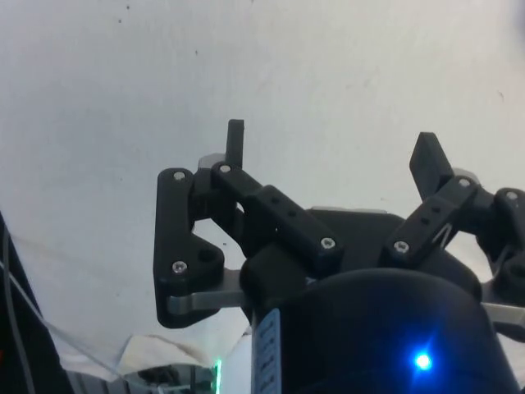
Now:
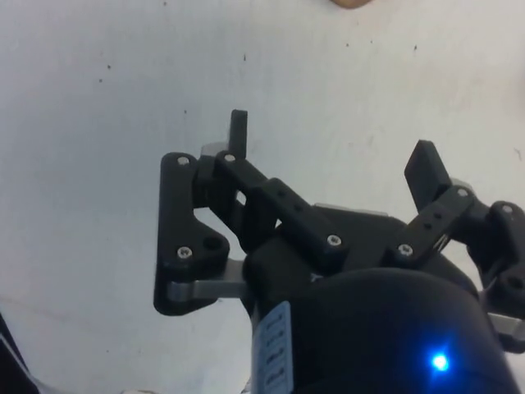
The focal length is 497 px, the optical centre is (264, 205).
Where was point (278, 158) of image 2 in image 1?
[281, 100]
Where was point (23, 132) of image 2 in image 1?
[47, 72]
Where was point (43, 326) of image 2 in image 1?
[58, 268]
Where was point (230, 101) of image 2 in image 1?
[238, 42]
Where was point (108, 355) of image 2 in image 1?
[118, 299]
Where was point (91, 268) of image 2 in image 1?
[105, 209]
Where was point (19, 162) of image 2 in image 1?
[42, 102]
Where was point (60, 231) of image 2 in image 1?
[77, 172]
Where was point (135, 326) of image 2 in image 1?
[145, 269]
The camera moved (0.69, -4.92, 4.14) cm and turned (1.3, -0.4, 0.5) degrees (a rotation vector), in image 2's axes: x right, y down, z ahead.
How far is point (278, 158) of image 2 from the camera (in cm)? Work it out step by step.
Match in image 1: (281, 100)
Lens distortion: small
Without the rotation = (281, 100) rotated by (-1.3, 0.4, -0.5) degrees = (284, 112)
Disparity in y = 112 - 158 = -46 px
Pixels from centre = 112 - 205 = -93 px
Depth = (focal length * move down - pixels from centre * move ahead) / disparity = (497 * (-4.92) - (-93) * 4.14) / (-46) = (-2445.24 - (-385.02)) / (-46) = -2060.22 / (-46) = 44.8 cm
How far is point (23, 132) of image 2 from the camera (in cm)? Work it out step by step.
Match in image 1: (47, 72)
Lens distortion: small
Without the rotation = (47, 72) rotated by (-1.3, 0.4, -0.5) degrees = (51, 86)
Disparity in y = 86 - 132 = -46 px
Pixels from centre = 86 - 205 = -119 px
Depth = (focal length * move down - pixels from centre * move ahead) / disparity = (497 * (-4.92) - (-119) * 4.14) / (-46) = (-2445.24 - (-492.66)) / (-46) = -1952.58 / (-46) = 42.4 cm
